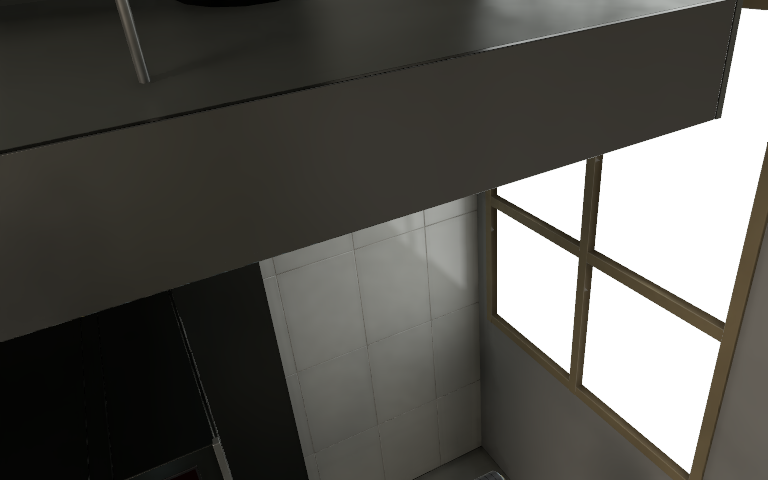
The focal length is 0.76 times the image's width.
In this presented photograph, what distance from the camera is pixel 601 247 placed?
1.800 meters

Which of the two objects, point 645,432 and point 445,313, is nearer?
point 645,432

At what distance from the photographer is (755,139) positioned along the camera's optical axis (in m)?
1.263

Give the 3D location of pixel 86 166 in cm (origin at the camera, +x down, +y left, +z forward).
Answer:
(-6.4, 26.1, 51.4)

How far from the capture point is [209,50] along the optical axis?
700mm

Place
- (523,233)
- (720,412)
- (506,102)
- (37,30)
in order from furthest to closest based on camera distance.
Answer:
(523,233) → (720,412) → (37,30) → (506,102)

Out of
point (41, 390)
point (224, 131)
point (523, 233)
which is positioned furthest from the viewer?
point (523, 233)

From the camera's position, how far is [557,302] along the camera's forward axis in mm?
2091

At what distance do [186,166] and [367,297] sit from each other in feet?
5.816

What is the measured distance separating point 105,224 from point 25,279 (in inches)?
3.31

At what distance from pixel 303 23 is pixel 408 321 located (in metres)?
1.790

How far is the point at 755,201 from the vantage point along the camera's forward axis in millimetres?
1272

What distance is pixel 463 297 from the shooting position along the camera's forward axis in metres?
2.532

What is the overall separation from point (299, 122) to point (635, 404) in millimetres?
1690

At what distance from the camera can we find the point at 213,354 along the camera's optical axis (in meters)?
2.080

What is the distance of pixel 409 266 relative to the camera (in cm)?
232.8

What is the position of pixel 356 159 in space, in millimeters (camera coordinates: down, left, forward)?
(-86, 30, 630)

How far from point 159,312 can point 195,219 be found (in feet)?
2.640

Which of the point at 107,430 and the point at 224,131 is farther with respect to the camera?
the point at 107,430

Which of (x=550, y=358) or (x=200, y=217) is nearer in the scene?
(x=200, y=217)

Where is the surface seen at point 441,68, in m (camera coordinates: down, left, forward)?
(-0.185, -0.062, 0.632)

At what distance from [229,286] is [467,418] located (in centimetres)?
147.3

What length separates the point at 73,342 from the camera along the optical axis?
4.030ft
